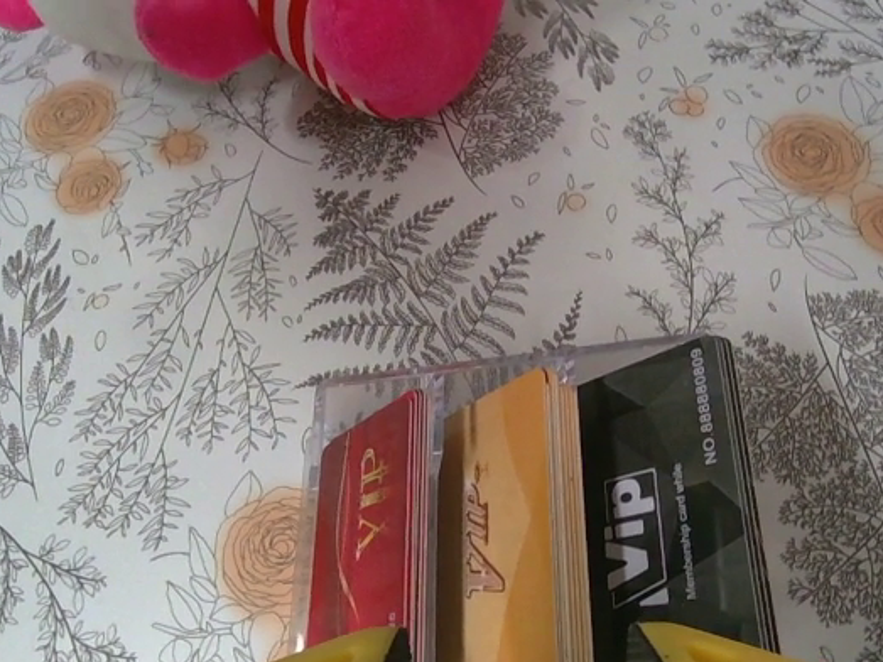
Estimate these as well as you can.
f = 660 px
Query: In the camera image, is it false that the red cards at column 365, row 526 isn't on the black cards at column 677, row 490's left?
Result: Yes.
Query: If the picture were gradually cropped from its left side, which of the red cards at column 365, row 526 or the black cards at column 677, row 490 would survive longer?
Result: The black cards.
